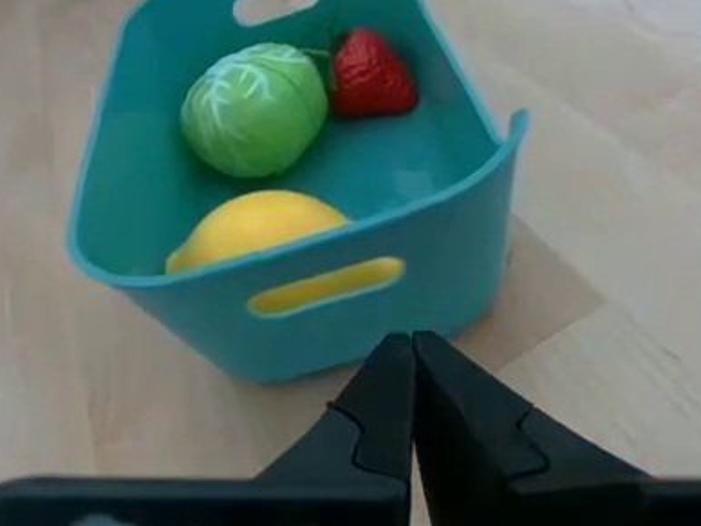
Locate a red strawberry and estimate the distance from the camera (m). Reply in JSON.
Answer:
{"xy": [373, 76], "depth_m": 0.213}

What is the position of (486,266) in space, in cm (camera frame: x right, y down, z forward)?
(3.2, 0.1, 13.7)

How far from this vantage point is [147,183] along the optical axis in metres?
0.18

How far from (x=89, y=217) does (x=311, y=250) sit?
0.06 metres

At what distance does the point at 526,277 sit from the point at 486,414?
100 millimetres

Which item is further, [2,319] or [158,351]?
[2,319]

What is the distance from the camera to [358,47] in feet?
0.71

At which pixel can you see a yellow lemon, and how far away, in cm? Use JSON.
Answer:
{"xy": [253, 225], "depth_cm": 14.8}

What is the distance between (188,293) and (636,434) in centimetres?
10.2

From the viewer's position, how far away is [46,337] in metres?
0.20

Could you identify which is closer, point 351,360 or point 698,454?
point 698,454

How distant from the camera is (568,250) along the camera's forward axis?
168mm

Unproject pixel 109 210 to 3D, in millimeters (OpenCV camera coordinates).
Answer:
(-62, -14, 151)

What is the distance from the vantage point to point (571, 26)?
0.24m

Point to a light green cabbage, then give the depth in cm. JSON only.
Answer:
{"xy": [253, 109], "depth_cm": 19.0}

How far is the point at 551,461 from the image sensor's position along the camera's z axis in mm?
61

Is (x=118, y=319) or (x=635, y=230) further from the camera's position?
(x=118, y=319)

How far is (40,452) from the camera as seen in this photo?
0.17 meters

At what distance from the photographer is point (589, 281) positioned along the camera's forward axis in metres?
0.16

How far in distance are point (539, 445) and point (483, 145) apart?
0.10 m
